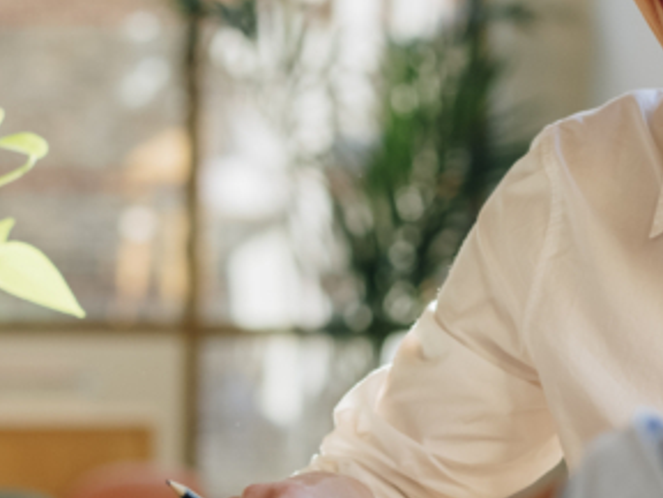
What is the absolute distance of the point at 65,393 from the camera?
5933 millimetres

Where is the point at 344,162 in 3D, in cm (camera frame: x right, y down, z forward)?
(4, -26, 583)

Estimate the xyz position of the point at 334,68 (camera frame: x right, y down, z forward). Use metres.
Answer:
(0.02, -0.55, 5.91)

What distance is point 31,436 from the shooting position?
5.08 meters

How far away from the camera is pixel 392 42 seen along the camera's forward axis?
5.59 m

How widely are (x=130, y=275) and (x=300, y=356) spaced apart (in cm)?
60

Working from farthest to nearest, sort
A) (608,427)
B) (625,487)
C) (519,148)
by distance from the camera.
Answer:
(519,148), (608,427), (625,487)

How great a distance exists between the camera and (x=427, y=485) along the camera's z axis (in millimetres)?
1649

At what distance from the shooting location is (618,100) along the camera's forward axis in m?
1.80

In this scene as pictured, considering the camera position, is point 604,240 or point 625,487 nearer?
point 625,487

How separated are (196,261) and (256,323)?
275mm

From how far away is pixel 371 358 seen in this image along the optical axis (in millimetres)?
5512

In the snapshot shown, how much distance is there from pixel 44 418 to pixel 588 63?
2.09m

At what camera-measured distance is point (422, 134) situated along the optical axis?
18.1ft

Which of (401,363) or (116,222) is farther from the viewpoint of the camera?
(116,222)

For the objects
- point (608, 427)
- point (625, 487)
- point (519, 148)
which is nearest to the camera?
point (625, 487)

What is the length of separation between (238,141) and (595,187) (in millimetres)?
4645

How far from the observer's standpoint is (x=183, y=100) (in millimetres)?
6338

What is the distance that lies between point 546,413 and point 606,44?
4122mm

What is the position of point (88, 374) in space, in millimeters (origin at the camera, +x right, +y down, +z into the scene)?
(-756, 399, 6246)

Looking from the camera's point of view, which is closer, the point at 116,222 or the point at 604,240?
the point at 604,240

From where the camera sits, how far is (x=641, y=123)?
1.72 metres

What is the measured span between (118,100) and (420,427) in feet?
15.7
